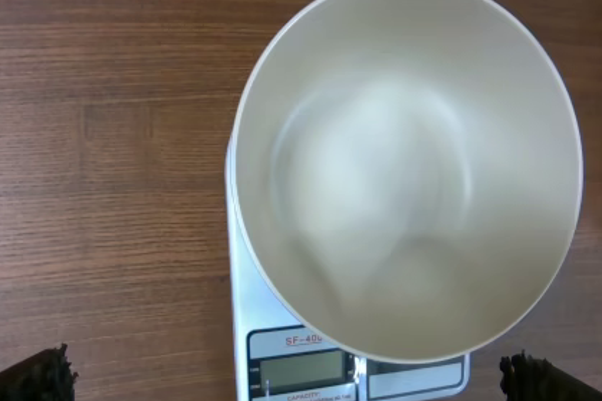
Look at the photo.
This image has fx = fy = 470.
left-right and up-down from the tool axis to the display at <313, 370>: 1cm to the right; 13cm down
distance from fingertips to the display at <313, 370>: 19cm
